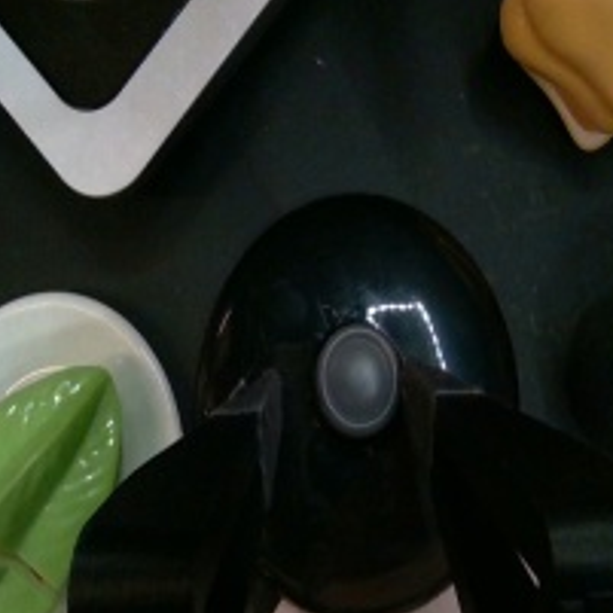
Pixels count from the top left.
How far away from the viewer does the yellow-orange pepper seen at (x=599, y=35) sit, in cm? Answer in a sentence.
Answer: The depth of the yellow-orange pepper seen at (x=599, y=35) is 15.8 cm.
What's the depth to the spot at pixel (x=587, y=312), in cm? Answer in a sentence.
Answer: The camera is separated from the spot at pixel (x=587, y=312) by 18.3 cm.
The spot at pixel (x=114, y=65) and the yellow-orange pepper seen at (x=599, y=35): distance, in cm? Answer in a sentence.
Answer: The distance of the spot at pixel (x=114, y=65) from the yellow-orange pepper seen at (x=599, y=35) is about 17.1 cm.
